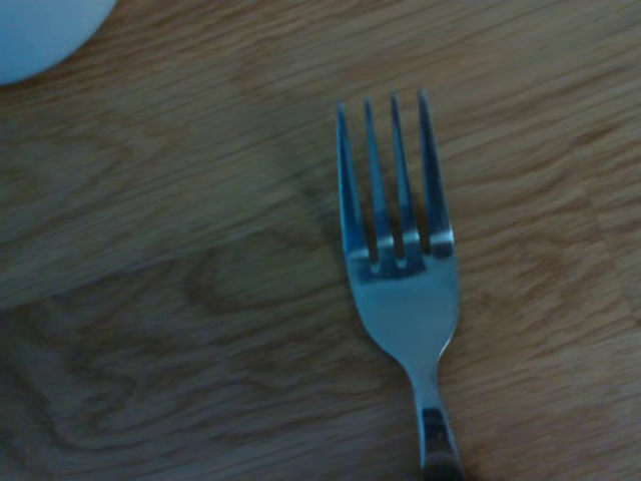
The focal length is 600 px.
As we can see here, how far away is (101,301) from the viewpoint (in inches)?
6.30

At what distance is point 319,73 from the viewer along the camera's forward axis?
0.553 ft

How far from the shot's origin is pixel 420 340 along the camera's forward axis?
0.151 metres

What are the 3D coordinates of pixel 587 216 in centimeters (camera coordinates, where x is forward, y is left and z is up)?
(15.8, -6.7, 0.7)

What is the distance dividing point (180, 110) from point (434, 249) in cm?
8.0

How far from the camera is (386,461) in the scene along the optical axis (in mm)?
150

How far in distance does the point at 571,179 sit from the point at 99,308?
129 millimetres

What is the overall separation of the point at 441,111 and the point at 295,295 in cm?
6.4

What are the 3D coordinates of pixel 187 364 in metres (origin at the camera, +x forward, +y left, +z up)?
(0.156, 0.037, -0.031)

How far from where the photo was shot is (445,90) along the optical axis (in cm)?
16.6

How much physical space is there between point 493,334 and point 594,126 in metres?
0.062

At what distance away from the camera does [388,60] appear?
168 mm

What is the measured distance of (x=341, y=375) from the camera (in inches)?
6.05

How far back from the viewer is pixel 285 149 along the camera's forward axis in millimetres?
165

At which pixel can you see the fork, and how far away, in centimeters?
(401, 281), 15.4 centimeters
